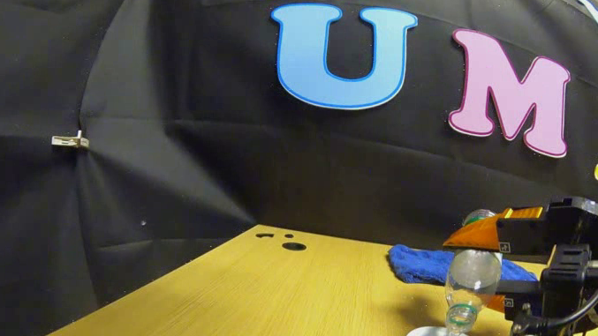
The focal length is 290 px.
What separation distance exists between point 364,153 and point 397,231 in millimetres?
234

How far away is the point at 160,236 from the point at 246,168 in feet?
1.053

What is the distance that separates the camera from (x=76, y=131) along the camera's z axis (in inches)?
20.17

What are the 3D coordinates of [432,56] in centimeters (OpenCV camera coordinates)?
(29.7, -30.3, 55.0)

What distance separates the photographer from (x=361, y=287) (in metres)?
0.407

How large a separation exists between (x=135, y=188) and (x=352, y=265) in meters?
0.566

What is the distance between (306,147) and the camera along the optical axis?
2.160 feet

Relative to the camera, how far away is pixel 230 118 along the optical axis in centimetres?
68.1

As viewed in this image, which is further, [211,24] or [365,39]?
[211,24]

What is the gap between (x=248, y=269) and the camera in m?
0.448

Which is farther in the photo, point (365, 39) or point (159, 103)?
point (159, 103)

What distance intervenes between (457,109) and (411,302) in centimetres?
47.2

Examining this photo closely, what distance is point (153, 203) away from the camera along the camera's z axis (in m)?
0.671

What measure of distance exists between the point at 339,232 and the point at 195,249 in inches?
15.78

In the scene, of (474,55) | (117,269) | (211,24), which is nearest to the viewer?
(474,55)

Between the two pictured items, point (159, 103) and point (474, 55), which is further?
point (159, 103)

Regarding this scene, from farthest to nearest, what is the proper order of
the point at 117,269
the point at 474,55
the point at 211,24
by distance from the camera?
the point at 211,24 → the point at 117,269 → the point at 474,55

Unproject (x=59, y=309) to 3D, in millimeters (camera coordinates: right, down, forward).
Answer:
(-591, 349, 416)

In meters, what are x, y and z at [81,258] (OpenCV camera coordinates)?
(-0.522, 0.214, 0.496)

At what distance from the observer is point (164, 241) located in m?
0.690

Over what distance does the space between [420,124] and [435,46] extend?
0.223 meters

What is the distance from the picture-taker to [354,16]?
1.872ft

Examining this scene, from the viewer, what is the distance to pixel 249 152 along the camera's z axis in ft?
2.268
